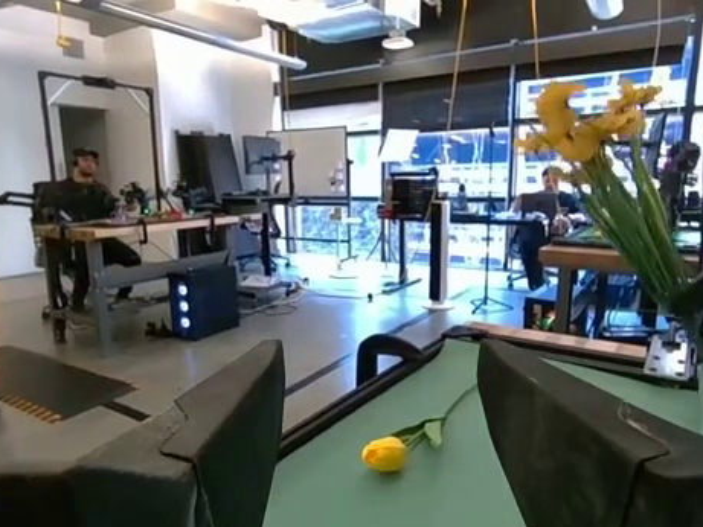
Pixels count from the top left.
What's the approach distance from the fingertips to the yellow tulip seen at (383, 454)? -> 278 millimetres
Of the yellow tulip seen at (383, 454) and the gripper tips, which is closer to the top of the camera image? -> the gripper tips
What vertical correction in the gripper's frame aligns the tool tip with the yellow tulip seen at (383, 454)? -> down: 254 millimetres
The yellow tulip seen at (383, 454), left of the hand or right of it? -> right
